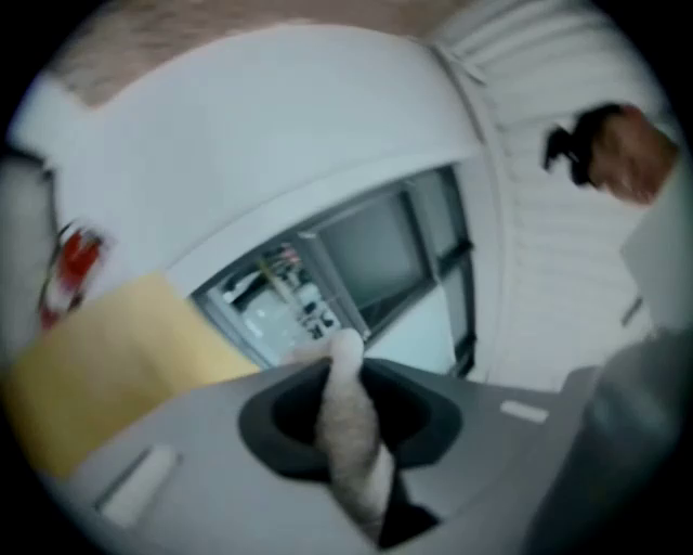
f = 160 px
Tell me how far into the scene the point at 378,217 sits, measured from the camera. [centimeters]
117.4 centimeters
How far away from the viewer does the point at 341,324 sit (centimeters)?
104.3 centimeters
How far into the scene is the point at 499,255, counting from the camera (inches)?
53.1 inches
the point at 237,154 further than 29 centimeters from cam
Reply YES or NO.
YES
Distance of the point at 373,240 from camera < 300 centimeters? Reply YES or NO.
YES
